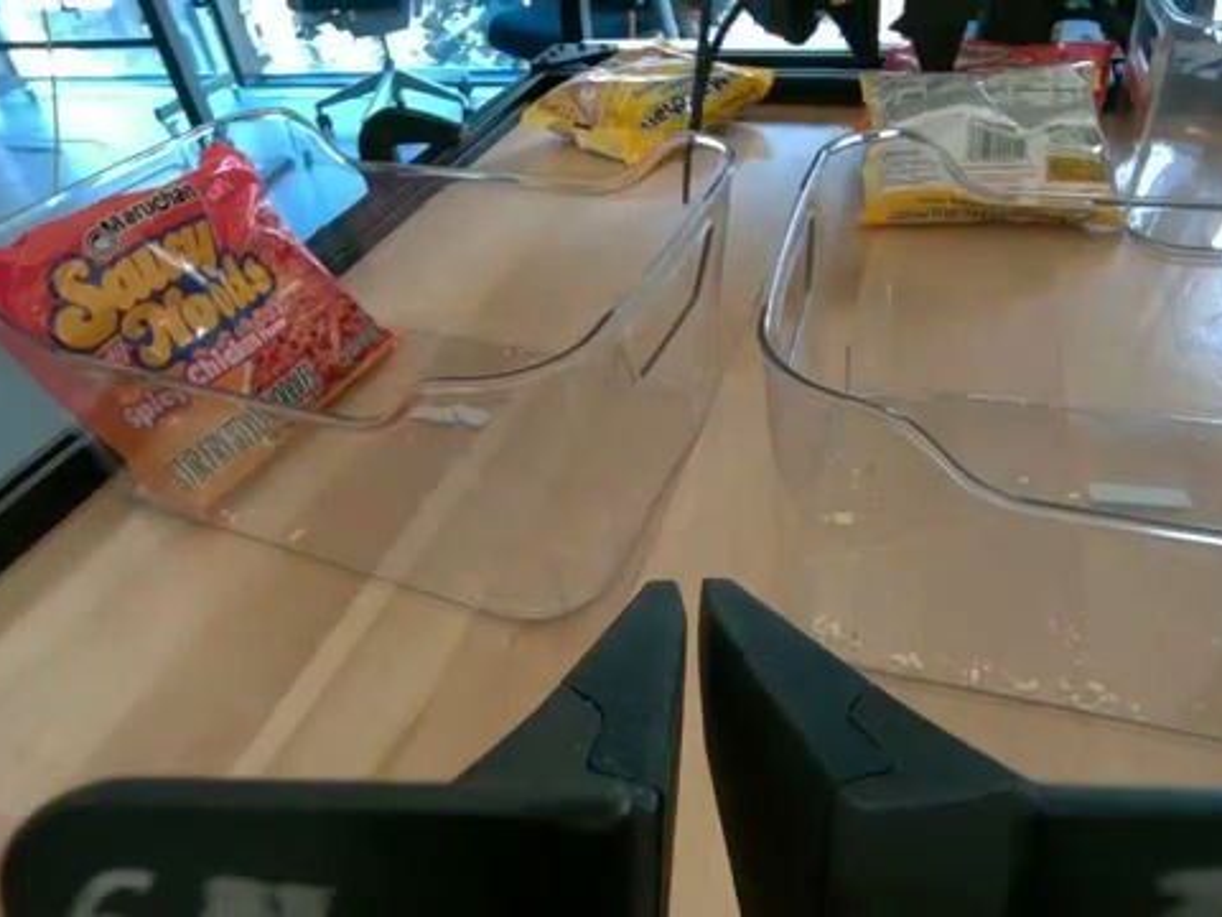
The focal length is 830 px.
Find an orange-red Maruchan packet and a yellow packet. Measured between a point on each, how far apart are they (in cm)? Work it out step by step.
Orange-red Maruchan packet: pixel (169, 284), depth ≈ 31.9 cm
Yellow packet: pixel (619, 105), depth ≈ 58.2 cm
Gap across the image ≈ 25.7 cm
Depth gap = 58.2 - 31.9 = 26.3 cm
Straight-line distance = √(gap across the image² + depth gap²) = √(25.7² + 26.3²) = 36.8 cm
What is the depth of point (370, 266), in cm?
49.0
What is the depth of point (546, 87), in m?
0.71
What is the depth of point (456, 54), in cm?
339.1
